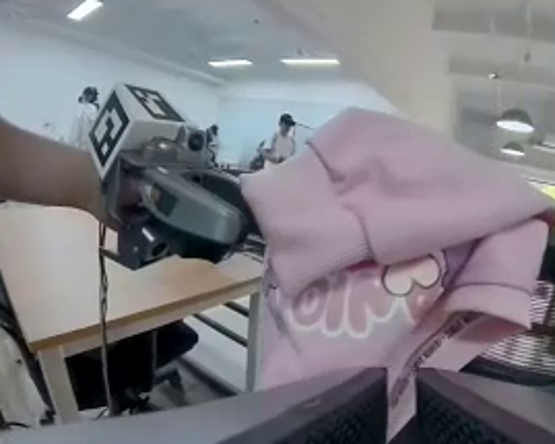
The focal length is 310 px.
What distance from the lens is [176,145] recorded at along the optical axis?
31.5cm

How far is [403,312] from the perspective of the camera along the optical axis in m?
0.138

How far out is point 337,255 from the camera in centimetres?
14.6

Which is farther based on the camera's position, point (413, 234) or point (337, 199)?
point (337, 199)

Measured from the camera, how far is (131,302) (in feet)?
2.835

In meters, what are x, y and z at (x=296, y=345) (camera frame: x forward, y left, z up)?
(0.159, -0.007, -0.063)

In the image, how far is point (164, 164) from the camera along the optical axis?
0.301 meters

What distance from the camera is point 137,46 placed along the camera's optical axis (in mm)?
5604

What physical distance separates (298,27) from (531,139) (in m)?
5.098

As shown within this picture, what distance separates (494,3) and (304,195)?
4.705m

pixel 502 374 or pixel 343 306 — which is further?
pixel 502 374

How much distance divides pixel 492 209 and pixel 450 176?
2.9cm

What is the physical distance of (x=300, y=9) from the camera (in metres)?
2.253

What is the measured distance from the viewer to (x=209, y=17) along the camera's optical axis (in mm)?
4840

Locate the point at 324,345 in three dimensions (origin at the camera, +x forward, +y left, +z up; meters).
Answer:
(0.150, -0.021, -0.062)

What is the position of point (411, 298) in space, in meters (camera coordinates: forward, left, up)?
(0.138, -0.062, -0.038)

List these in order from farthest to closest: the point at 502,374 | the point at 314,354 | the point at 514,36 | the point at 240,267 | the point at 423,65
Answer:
the point at 423,65 > the point at 514,36 > the point at 240,267 > the point at 502,374 > the point at 314,354

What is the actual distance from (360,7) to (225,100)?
14.982ft

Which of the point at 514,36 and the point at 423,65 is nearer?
the point at 514,36

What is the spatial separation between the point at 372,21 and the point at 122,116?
3537 mm

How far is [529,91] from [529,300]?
630.6cm

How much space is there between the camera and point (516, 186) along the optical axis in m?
0.137

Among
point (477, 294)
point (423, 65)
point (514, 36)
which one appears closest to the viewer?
point (477, 294)
